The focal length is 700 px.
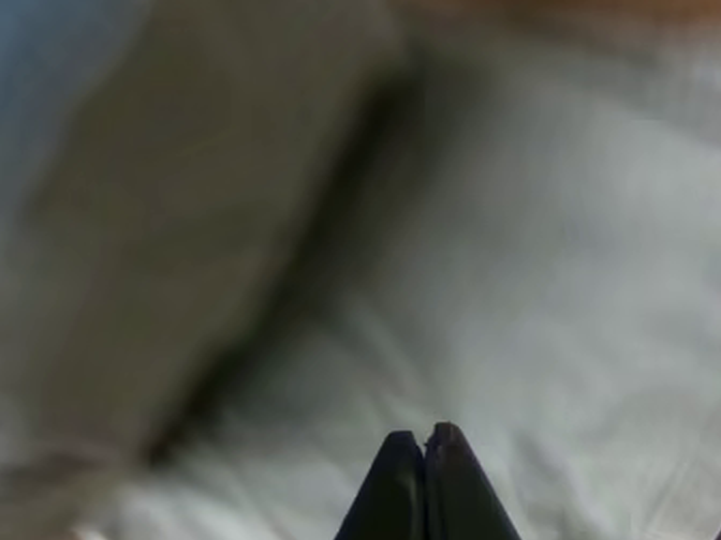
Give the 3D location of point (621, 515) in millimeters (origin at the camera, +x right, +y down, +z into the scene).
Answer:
(86, 80, 225)

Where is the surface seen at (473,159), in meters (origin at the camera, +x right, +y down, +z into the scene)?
(0.046, -0.045, 0.279)

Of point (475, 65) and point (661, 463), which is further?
point (475, 65)

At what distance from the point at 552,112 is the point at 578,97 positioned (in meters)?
0.011

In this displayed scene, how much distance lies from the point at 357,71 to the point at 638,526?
0.651 feet

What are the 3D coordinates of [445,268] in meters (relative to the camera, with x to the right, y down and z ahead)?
(0.034, -0.001, 0.276)

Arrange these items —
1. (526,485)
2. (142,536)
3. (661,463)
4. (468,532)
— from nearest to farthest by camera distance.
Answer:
1. (468,532)
2. (661,463)
3. (526,485)
4. (142,536)

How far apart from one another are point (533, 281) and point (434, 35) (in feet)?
0.397

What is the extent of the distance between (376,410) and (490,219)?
8.8 centimetres

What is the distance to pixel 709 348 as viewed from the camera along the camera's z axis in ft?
0.718

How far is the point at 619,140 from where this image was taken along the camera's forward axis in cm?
24.7

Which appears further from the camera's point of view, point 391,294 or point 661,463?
point 391,294

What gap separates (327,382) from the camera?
294 mm

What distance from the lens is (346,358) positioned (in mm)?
291

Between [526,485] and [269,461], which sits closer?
[526,485]

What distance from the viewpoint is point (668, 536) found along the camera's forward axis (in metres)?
0.216

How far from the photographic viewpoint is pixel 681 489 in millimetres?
216

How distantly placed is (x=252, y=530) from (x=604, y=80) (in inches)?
9.12

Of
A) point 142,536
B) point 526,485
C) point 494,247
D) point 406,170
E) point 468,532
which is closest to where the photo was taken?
point 468,532

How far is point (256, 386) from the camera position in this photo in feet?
1.021

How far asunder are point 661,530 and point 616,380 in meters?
0.048

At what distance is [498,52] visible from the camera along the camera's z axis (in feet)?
0.922

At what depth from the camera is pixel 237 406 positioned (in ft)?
1.031
